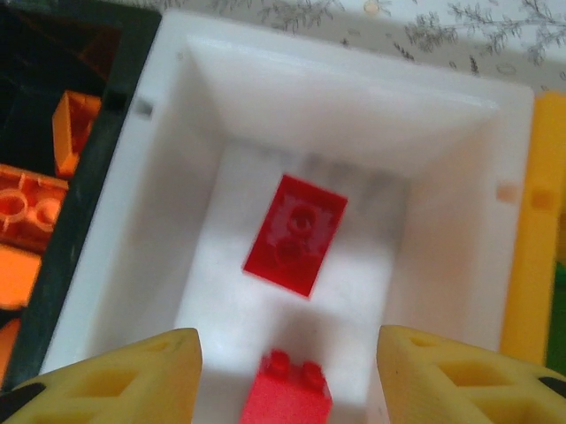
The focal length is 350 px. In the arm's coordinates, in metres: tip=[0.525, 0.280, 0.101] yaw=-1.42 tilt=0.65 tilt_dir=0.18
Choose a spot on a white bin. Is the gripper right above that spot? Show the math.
White bin: at (159, 221)
Spot straight below the gripper: (292, 318)
Gap right in the image ≈ -0.045 m
Gap up in the image ≈ 0.039 m
Image right, in the arm's axes = (cos(yaw), sin(yaw)) = (cos(-1.42), sin(-1.42)) = (0.150, -0.989)
Image up, in the arm's axes = (-sin(yaw), cos(yaw)) = (0.989, 0.150)
Move = gap right × image right + gap up × image up = -0.045 × (0.150, -0.989) + 0.039 × (0.989, 0.150) = (0.032, 0.050) m
Goal = tip + move = (0.525, 0.280) + (0.032, 0.050) = (0.557, 0.330) m
Length of the move = √(0.032² + 0.050²) = 0.059 m
Lined up (within 0.02 m)? 0.059 ≥ 0.02, so no
